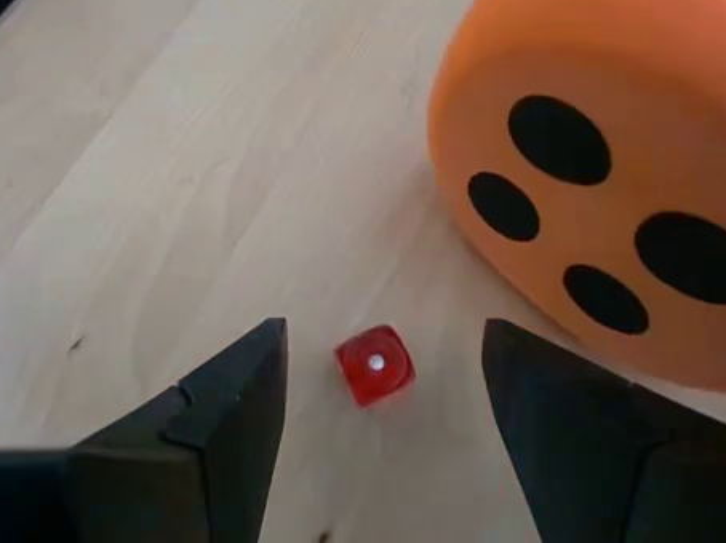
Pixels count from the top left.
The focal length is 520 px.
Operator: how far is the hand from the red die near 374,361 at the finger tips
Robot: 0.6 cm
